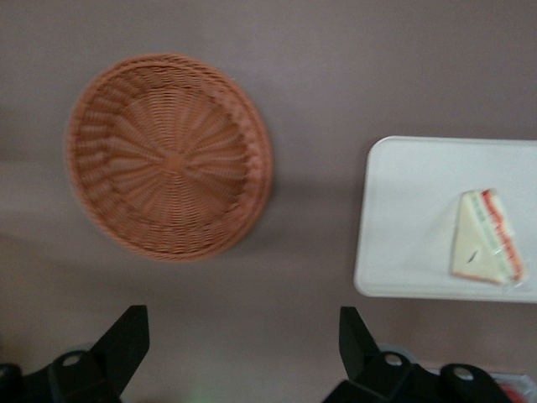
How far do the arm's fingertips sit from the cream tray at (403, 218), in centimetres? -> 42.3 cm
